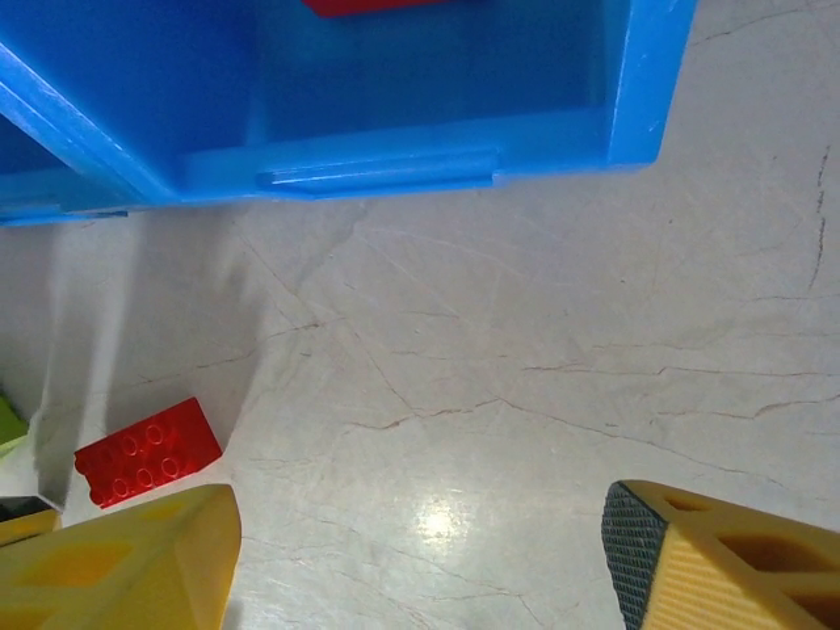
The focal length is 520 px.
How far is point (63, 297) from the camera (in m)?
0.257
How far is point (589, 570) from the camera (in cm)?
20.6
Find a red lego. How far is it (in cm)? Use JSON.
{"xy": [171, 445], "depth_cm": 22.9}
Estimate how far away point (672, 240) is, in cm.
17.9
